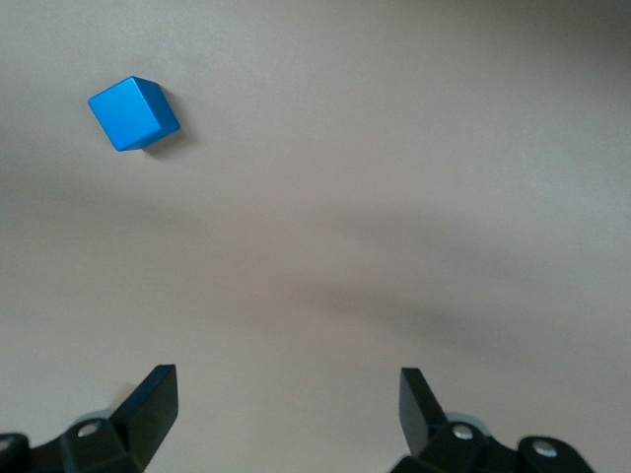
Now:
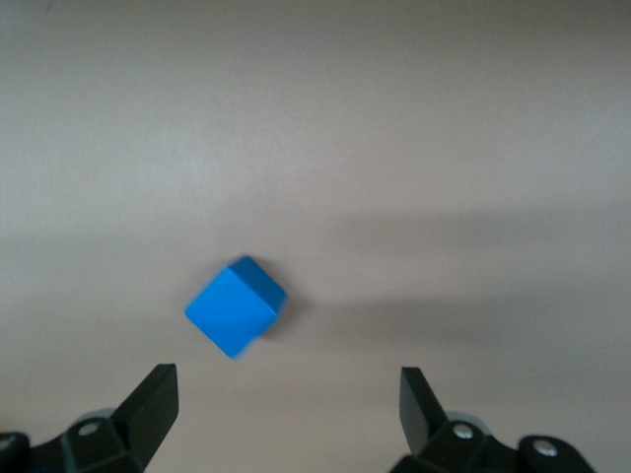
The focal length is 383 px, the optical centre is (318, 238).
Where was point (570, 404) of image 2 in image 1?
[358, 281]
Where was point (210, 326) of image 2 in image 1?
[105, 118]
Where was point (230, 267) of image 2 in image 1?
[134, 78]
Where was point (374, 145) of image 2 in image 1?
[283, 32]
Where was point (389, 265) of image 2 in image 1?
[265, 133]
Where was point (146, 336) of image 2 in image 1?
[53, 120]
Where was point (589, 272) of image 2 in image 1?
[403, 191]
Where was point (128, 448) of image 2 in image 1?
on the gripper
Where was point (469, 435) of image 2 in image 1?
on the gripper
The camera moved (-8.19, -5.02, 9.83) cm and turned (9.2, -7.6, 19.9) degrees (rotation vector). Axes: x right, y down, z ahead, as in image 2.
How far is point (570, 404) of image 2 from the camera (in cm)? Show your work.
In image 1: (358, 281)
Lens distortion: small
Corrected for the turn = (358, 281) rotated by (-9.2, 7.6, -19.9) degrees = (435, 319)
Disparity in x = 435 - 570 = -135 px
Pixels from centre = 435 - 318 = 117 px
Depth = (focal length * move right - pixels from centre * move ahead) / disparity = (383 * (-8.19) - 117 * 9.83) / (-135) = (-3136.77 - 1150.11) / (-135) = -4286.88 / (-135) = 31.8 cm
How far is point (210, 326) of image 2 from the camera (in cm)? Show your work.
In image 1: (105, 118)
Lens distortion: small
Corrected for the turn = (105, 118) rotated by (-9.2, 7.6, -19.9) degrees = (155, 251)
Disparity in y = 251 - 326 = -75 px
Pixels from centre = 251 - 238 = 13 px
Depth = (focal length * move down - pixels from centre * move ahead) / disparity = (383 * (-5.02) - 13 * 9.83) / (-75) = (-1922.66 - 127.79) / (-75) = -2050.45 / (-75) = 27.3 cm
